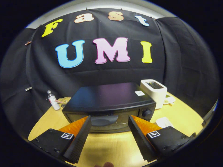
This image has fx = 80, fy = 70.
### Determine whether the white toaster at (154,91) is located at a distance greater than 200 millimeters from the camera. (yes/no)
yes

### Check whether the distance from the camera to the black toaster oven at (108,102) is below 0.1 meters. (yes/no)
no

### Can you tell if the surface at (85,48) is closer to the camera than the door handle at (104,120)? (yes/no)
no

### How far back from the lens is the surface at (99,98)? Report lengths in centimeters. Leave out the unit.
27.0

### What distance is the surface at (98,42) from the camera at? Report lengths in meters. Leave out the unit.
0.638

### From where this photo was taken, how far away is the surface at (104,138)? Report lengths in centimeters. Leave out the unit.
24.5

